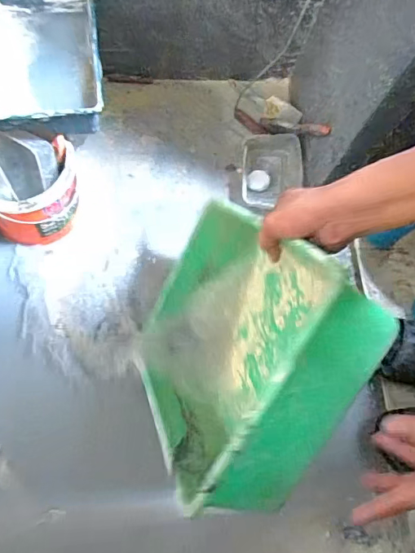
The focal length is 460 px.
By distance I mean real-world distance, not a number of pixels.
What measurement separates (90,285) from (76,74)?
0.39 metres

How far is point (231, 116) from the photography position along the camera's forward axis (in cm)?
108.7

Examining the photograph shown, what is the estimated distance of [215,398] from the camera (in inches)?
28.74

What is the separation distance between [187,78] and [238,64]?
128 mm

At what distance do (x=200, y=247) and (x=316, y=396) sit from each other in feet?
1.12

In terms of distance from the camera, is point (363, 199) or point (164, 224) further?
point (164, 224)

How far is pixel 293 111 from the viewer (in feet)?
3.32

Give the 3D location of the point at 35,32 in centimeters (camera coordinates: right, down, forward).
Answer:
(-32.0, -45.3, 79.4)

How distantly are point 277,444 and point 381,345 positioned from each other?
0.15 m

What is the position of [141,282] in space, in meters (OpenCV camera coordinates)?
(-0.136, 0.007, 0.900)

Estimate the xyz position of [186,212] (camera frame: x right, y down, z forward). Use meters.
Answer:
(-0.053, -0.148, 1.001)

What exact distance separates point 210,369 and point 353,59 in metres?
0.58

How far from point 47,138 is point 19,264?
265mm

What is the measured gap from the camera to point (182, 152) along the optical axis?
1.02m

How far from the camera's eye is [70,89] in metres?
0.76

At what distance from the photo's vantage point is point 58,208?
2.623 ft

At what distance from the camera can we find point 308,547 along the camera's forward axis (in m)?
0.82

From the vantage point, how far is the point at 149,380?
0.69 m

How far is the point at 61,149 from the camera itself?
0.77m
